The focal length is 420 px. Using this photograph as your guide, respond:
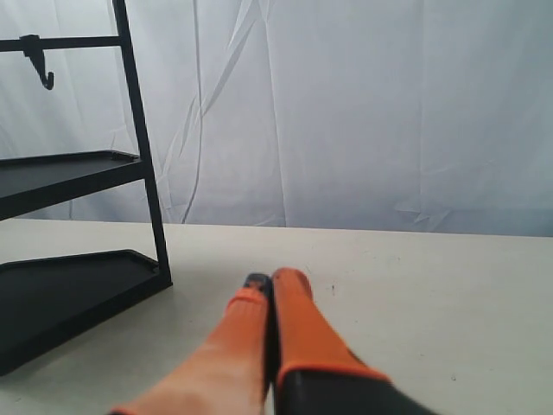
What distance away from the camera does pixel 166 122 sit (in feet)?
2.463

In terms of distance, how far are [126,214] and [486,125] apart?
0.651 metres

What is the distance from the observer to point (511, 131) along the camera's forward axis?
613mm

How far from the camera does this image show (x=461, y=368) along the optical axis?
0.391 m

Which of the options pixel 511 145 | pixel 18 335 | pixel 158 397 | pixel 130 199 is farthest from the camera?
pixel 130 199

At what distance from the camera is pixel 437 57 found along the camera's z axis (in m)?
0.605

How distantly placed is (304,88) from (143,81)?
0.284 m

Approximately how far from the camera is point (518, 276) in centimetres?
52.0

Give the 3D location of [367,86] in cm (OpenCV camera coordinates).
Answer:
(13.9, -15.5, 64.2)

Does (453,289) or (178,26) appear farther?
(178,26)

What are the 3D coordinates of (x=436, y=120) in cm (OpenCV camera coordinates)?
(23.9, -10.3, 63.3)

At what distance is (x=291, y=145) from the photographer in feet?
2.304

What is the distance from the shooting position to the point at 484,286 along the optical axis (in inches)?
19.96

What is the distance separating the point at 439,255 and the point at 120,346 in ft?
1.367

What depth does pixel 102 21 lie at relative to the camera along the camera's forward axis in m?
0.724

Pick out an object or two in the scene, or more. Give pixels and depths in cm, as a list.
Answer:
- rack (78,260): 61.2 cm

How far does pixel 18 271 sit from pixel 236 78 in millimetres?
429

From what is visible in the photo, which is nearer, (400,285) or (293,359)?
(293,359)
